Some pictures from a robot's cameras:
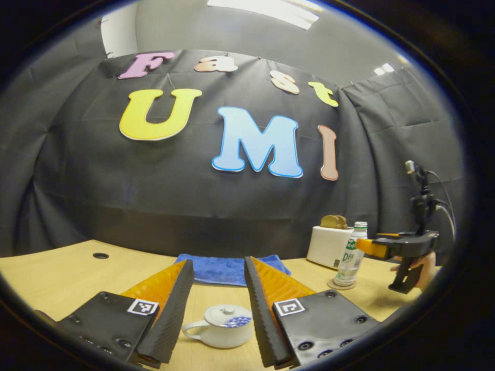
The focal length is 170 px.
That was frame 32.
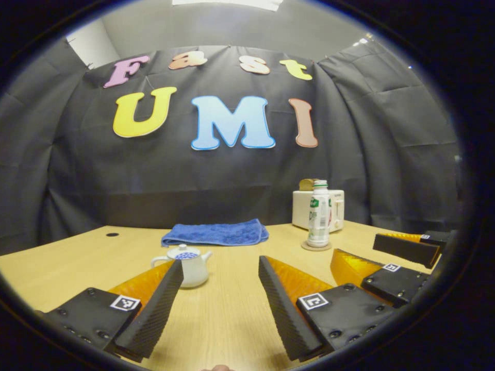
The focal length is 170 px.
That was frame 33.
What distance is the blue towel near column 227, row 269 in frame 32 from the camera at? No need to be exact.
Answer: Looks like 0.43m.
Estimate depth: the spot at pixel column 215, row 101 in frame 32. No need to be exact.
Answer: I'd say 0.67m.
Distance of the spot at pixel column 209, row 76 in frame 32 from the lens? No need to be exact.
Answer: Estimated at 0.70m.
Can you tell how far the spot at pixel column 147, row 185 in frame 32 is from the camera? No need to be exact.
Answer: Somewhere near 0.52m.
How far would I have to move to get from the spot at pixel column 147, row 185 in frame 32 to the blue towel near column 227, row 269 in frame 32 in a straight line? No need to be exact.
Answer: 0.43m
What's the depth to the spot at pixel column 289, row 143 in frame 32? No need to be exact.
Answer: That's 0.72m.
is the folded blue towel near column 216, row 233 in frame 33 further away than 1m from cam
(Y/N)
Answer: N.
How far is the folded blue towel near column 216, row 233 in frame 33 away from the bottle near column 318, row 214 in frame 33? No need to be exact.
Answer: Close to 0.34m.
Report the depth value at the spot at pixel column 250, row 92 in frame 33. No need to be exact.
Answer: Around 0.78m.
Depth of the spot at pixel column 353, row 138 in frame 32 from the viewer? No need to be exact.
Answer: Approximately 0.85m.
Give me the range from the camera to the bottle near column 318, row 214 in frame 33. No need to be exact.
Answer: Estimated at 0.43m.
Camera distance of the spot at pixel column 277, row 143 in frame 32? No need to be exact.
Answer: Around 0.70m.
